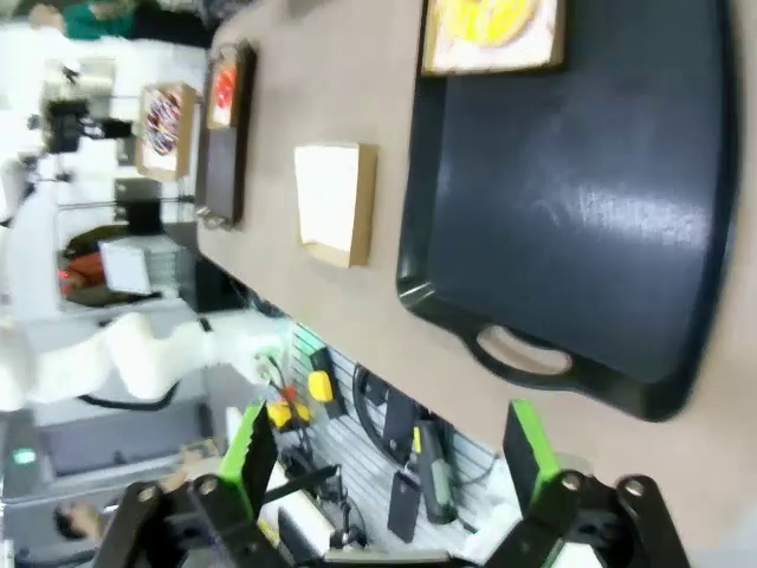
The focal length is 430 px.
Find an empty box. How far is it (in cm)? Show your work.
Pixel: (334, 201)
Endpoints: (335, 143), (335, 265)
Apparent size = 265 - 143 = 122 px
Physical size ≈ 14.8 cm
Depth = focal length · physical size / apparent size = 430 · 14.8 / 122 = 52.2 cm
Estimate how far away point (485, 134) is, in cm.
34.9
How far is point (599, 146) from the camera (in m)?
0.27
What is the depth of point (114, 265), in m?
1.76
